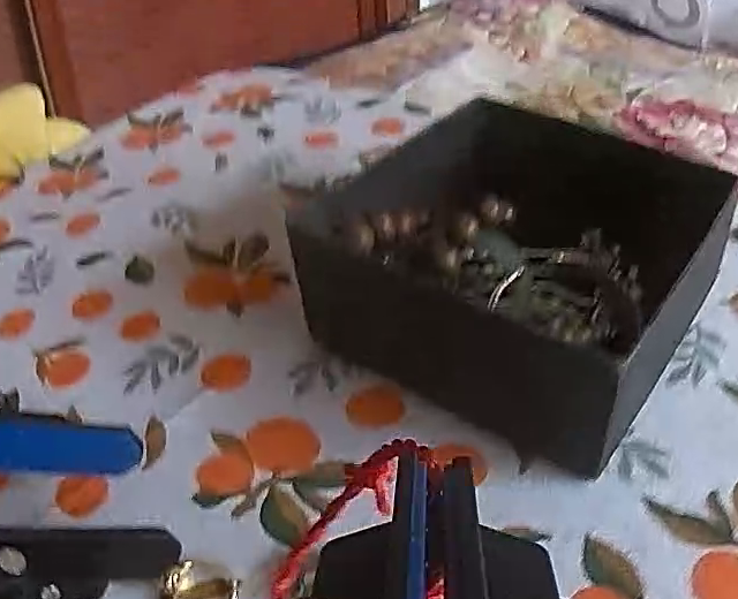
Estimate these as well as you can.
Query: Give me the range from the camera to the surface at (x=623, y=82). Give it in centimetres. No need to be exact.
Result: around 117 cm
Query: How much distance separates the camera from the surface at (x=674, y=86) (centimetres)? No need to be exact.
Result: around 115 cm
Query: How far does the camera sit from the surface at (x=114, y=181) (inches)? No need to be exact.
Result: around 16 in
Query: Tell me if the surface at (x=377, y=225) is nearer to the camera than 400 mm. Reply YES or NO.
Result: YES
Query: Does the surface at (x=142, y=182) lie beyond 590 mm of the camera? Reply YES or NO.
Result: NO
